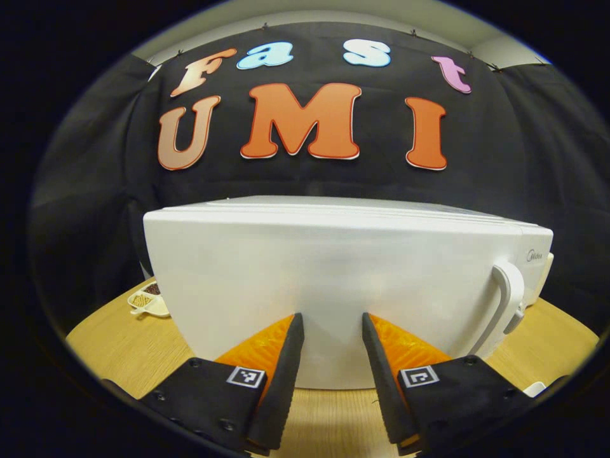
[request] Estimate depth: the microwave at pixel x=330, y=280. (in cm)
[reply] 12.9
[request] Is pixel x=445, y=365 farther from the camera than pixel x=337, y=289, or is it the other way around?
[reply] pixel x=337, y=289
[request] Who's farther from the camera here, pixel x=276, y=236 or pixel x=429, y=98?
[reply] pixel x=429, y=98
